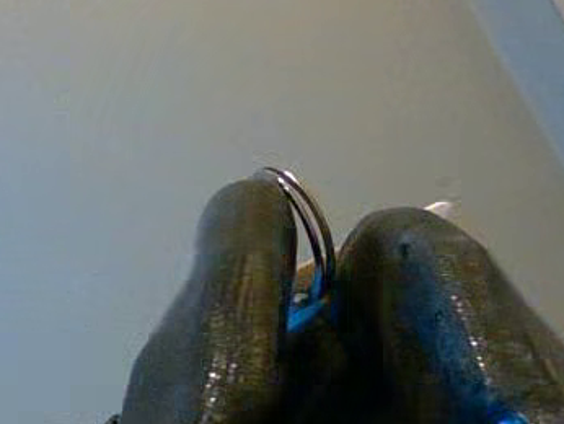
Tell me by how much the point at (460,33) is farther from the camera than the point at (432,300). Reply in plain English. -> That's about 885 mm.
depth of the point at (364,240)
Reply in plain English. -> I'd say 87 mm.
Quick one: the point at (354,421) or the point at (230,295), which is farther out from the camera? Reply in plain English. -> I think the point at (354,421).
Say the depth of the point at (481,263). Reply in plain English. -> Roughly 73 mm.
